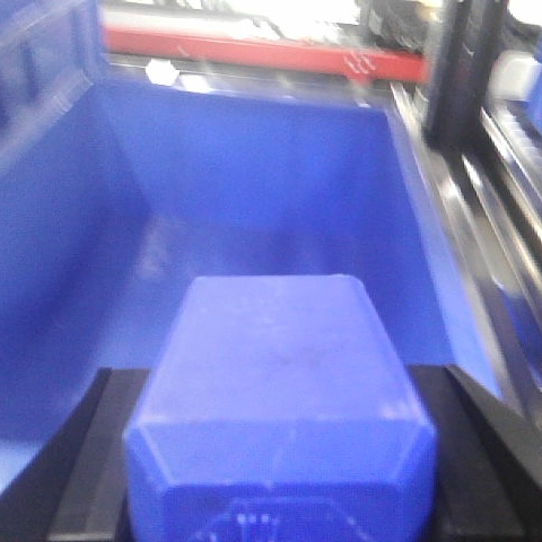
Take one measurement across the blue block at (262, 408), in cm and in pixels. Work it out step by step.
Physical size ≈ 3.8 cm
Edges: (136, 408), (422, 408)
Size in pixels = 422 - 136 = 286 px
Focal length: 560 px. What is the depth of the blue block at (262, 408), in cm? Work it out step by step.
Distance from the camera = focal length · physical size / size in pixels = 560 · 3.8 / 286 = 7.4 cm
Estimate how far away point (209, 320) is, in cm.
10.0
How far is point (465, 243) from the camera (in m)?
0.73
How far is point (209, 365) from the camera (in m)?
0.09
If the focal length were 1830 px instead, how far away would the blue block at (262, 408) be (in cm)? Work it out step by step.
Distance from the camera = focal length · physical size / size in pixels = 1830 · 3.8 / 286 = 24.3 cm
